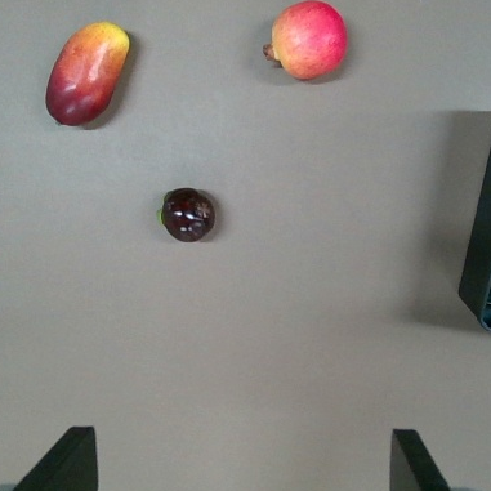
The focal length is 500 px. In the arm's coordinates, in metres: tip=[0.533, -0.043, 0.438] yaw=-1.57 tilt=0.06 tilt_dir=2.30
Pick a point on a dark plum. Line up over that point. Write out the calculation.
Dark plum: at (188, 215)
Where the gripper would land: (283, 270)
Error right in the picture: about -0.101 m
Error up in the picture: about 0.069 m
Picture right, in the arm's axes = (cos(yaw), sin(yaw)) = (cos(-1.57), sin(-1.57)) = (0.001, -1.000)
Picture up, in the arm's axes = (-sin(yaw), cos(yaw)) = (1.000, 0.001)
Move = error right * picture right + error up * picture up = -0.101 * (0.001, -1.000) + 0.069 * (1.000, 0.001) = (0.069, 0.101) m
New position = tip + move = (0.533, -0.043) + (0.069, 0.101) = (0.602, 0.058) m
Distance to move = sqrt(0.069^2 + 0.101^2) = 0.122 m
Lined up before the move (within 0.02 m)? 0.122 >= 0.02, so no
